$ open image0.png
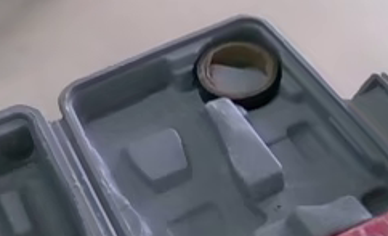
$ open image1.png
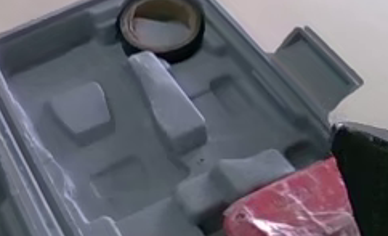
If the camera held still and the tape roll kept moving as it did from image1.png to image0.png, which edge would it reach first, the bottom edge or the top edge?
The bottom edge.
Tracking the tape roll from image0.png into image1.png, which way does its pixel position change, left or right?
Left.
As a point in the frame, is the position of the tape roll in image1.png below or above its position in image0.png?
Above.
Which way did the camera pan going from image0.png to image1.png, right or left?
Right.
